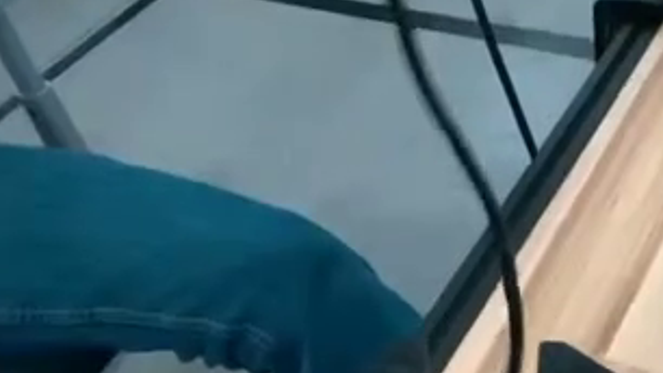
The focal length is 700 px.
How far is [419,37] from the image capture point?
177.1 cm

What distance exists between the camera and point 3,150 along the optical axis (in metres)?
0.78

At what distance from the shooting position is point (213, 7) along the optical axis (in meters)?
2.19

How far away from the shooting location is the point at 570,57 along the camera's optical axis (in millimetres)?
1553

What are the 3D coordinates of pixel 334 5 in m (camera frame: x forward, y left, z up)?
(1.995, -0.016, 0.494)

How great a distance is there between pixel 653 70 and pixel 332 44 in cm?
155.6

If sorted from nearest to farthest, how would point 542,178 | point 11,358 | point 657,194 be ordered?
point 657,194 → point 542,178 → point 11,358

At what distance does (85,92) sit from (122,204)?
1.50 metres

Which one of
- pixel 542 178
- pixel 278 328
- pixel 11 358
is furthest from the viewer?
pixel 11 358

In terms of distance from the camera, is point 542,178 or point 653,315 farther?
point 542,178

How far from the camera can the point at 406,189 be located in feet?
4.64

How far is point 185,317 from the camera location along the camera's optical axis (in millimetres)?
604

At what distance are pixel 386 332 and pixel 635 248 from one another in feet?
1.15

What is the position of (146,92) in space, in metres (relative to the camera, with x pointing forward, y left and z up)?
(1.971, 0.485, 0.245)

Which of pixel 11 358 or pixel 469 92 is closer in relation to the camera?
pixel 11 358

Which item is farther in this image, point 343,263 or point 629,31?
point 343,263

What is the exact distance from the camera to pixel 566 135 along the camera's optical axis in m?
0.34

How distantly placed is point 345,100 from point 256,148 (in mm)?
235

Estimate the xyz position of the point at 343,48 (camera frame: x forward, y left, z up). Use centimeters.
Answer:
(183.8, -3.7, 34.8)

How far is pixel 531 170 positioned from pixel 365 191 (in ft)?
3.69

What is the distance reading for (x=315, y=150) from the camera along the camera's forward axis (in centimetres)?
158.9

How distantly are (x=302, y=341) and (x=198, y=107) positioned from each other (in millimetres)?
1335

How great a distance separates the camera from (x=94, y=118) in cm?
195.1
